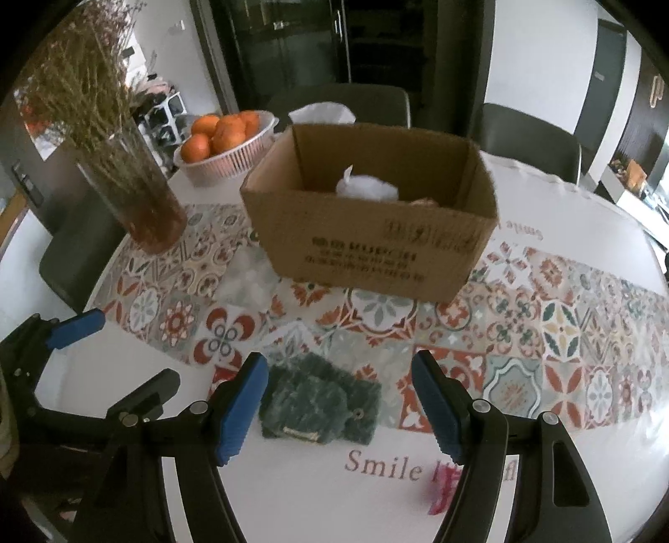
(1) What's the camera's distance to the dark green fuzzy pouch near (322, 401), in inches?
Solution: 9.3 inches.
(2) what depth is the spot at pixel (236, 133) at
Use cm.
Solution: 41.3 centimetres.
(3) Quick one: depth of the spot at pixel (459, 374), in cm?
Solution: 25.9 centimetres.
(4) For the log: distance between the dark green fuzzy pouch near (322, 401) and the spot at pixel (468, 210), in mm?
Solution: 265 millimetres.
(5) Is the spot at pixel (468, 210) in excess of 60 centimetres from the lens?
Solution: Nope.
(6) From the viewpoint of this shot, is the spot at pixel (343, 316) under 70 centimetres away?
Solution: Yep.
